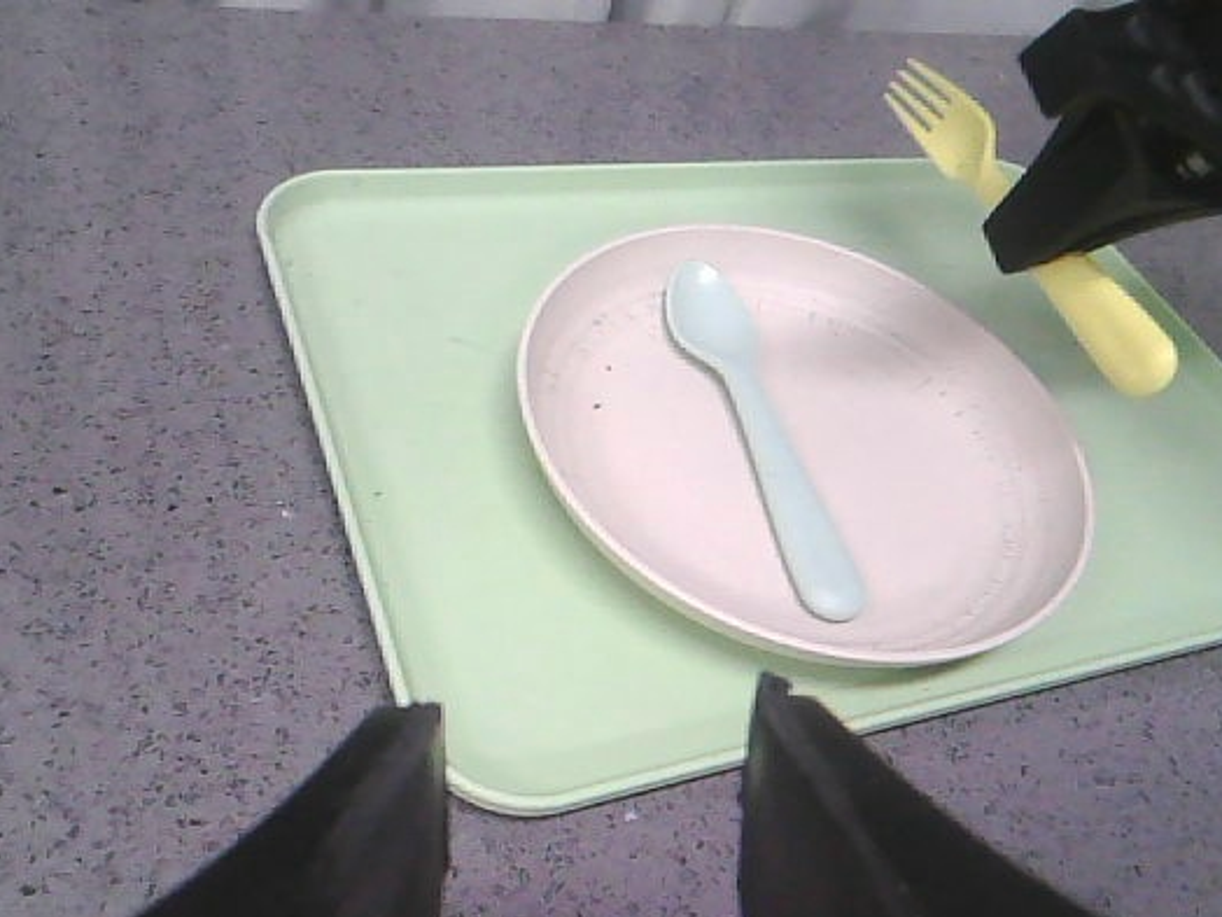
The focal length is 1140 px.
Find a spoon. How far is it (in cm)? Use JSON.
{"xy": [710, 320], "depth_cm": 42.5}
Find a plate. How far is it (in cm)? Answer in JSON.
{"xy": [943, 456], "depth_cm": 41.6}
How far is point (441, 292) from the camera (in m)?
0.42
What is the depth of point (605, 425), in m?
0.39
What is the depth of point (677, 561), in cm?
35.8
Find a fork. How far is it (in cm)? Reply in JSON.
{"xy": [1122, 339], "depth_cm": 36.0}
